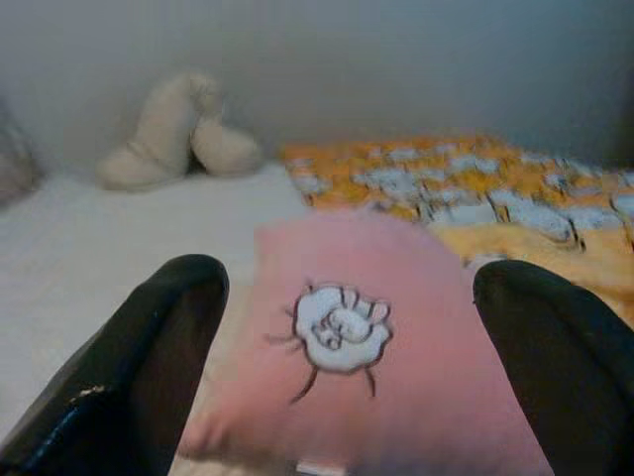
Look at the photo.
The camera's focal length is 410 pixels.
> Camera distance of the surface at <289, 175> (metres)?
~1.269 metres.
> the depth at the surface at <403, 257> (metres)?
~0.382 metres.
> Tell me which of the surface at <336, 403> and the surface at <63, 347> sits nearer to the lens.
The surface at <336, 403>.
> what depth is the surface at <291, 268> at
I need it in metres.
~0.368 metres.
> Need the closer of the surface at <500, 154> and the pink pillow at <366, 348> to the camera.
The pink pillow at <366, 348>.
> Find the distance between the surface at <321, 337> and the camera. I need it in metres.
~0.279 metres.
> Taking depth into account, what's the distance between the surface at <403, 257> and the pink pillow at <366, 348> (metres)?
~0.131 metres.
